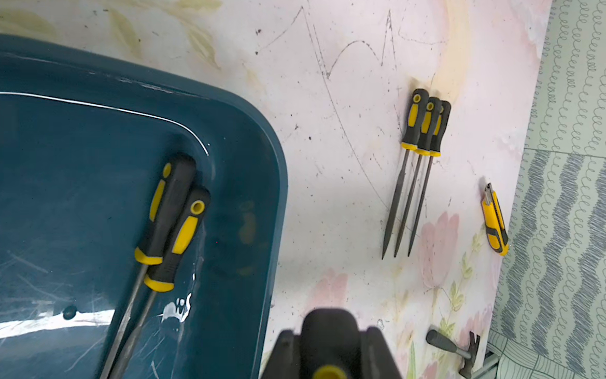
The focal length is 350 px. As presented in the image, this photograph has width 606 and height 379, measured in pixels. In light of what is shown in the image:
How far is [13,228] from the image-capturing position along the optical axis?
18.0cm

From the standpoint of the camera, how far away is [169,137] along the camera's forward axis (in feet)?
0.705

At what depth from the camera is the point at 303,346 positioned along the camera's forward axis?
0.089m

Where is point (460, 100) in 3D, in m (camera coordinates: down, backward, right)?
(-0.110, -0.439, 0.209)

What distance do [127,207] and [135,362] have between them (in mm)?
92

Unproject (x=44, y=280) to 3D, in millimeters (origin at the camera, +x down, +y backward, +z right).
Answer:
(42, -193, -131)

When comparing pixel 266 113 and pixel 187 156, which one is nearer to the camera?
pixel 187 156

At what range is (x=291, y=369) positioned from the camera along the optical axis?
0.276 feet

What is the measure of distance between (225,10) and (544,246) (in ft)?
2.323

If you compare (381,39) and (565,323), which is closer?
(381,39)

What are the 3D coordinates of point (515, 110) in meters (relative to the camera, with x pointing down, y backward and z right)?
(-0.126, -0.559, 0.362)

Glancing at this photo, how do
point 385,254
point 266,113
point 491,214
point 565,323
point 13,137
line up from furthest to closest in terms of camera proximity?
point 565,323, point 491,214, point 385,254, point 266,113, point 13,137

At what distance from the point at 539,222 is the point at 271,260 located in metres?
0.668

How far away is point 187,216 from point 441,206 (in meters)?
0.346

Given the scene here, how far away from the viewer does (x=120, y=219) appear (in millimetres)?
210

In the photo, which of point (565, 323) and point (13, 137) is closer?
point (13, 137)

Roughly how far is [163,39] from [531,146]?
72.9 cm

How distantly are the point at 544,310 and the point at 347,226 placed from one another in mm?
549

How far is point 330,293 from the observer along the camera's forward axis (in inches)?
13.54

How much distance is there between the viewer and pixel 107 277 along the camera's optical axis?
0.213 metres

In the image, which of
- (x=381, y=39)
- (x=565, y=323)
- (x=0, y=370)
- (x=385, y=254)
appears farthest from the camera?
(x=565, y=323)

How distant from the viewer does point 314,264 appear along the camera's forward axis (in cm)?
32.2

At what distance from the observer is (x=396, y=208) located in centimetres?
38.8
